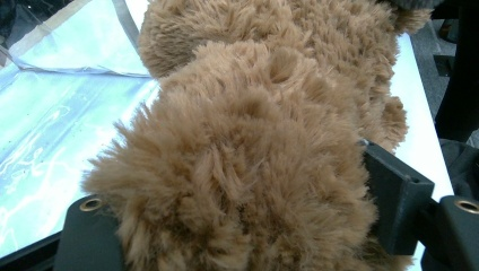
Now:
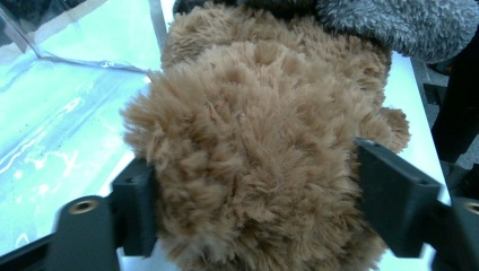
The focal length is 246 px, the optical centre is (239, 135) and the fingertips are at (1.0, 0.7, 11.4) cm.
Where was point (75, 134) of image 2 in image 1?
[57, 148]
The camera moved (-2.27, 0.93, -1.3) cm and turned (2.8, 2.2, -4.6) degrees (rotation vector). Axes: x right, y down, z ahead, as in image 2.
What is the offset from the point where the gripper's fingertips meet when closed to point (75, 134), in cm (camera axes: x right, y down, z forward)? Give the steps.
Same point in image 1: (57, 148)
Lens distortion: small
Without the rotation = (57, 148) rotated by (-2.8, -2.2, 4.6) degrees = (41, 145)
Shift in x = 41 - 75 = -34 px
Pixels from centre = 41 - 239 = -198 px
Depth = (focal length · move right - pixels from centre · move ahead) / shift = (246 · (-2.27) - (-198) · (-1.3)) / (-34) = (-558.42 - 257.4) / (-34) = -815.82 / (-34) = 24.0 cm
Right of the camera ≈ -16.2 cm
Down from the camera ≈ -0.1 cm
From the fingertips = (right, down, depth) - fingertips = (-16.2, -0.1, 24.0) - (1.0, 0.7, 11.4) = (-17.2, -0.8, 12.6) cm
Between the fingers? no
